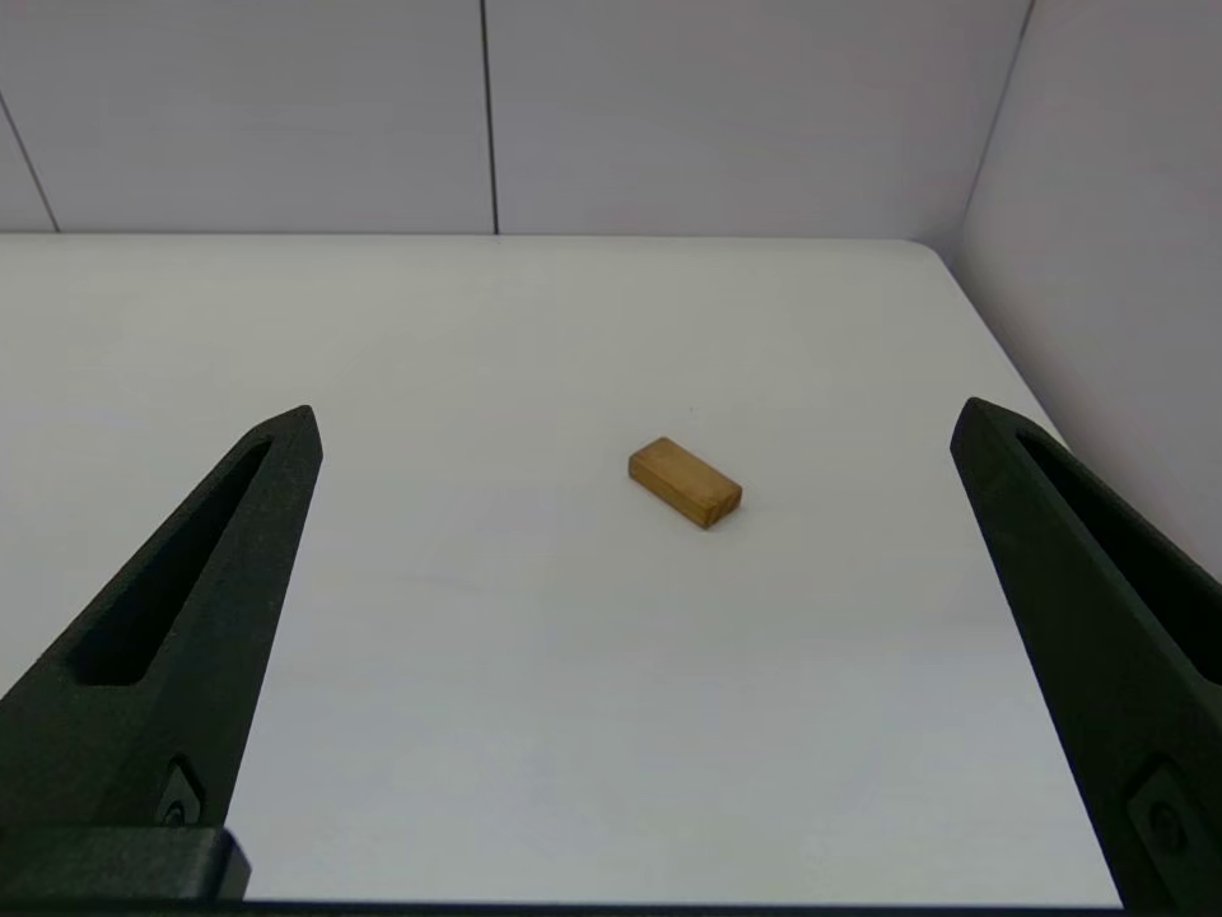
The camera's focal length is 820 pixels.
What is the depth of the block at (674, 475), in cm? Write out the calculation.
Physical size: about 6.0 cm
Endpoints: (639, 450), (728, 512)
Size in the image = sqrt((728 - 639)^2 + (512 - 450)^2) = 108 px
Depth = focal length * physical size / size in the image = 820 * 6.0 / 108 = 45.6 cm
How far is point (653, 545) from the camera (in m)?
0.419
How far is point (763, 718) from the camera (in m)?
0.340
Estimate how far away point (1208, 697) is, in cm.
7.4
